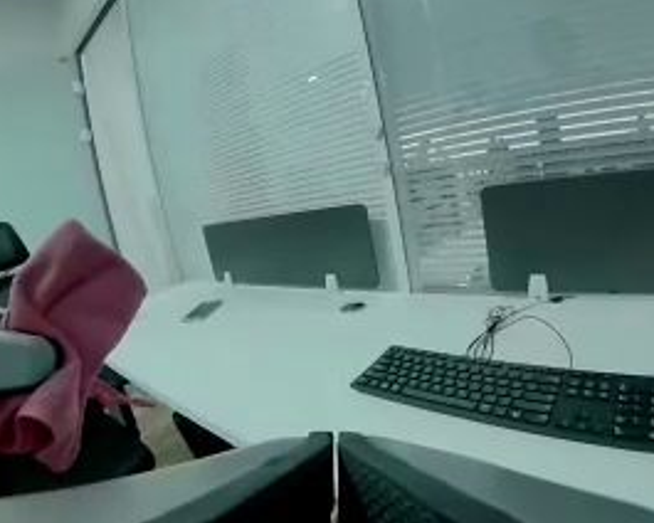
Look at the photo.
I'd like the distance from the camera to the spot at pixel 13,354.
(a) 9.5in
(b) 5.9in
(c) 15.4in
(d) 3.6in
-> (b)
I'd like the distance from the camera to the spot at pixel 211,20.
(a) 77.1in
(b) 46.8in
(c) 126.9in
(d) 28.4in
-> (b)
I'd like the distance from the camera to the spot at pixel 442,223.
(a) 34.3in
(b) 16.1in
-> (a)
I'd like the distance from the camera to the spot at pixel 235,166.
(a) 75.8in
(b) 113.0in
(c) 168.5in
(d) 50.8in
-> (d)
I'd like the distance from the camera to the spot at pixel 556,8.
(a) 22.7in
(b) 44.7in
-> (a)
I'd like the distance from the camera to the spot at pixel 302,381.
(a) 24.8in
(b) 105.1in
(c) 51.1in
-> (a)
